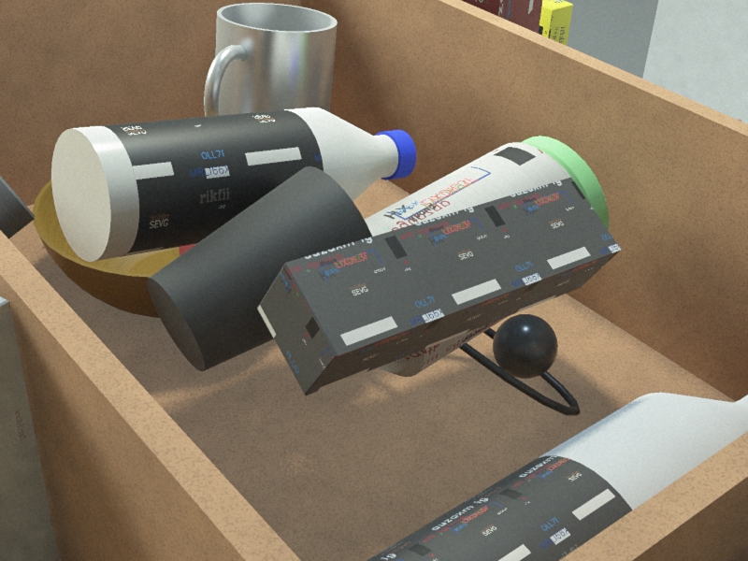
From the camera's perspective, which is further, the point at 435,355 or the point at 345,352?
the point at 435,355

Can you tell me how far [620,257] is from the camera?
67.7 cm

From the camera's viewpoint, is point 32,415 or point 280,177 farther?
point 280,177

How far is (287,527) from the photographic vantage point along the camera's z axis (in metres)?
0.539

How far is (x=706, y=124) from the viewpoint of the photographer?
0.590m

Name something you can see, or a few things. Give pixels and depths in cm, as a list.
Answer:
- ball (525, 346): 61.0 cm
- bottle (202, 173): 51.6 cm

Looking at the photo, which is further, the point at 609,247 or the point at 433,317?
the point at 609,247

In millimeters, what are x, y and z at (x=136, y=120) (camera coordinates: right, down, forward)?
(-190, -129, 822)

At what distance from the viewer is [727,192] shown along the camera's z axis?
594mm

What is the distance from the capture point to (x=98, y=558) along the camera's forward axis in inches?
17.93

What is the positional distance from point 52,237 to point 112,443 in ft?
1.092

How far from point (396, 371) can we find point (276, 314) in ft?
0.433

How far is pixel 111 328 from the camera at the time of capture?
67.3 centimetres

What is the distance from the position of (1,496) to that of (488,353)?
32.1cm

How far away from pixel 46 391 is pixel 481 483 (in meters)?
0.252

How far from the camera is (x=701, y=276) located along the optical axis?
629mm

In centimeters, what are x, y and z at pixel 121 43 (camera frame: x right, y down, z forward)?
(-19.3, -18.1, 78.1)

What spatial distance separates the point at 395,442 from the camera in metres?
0.596
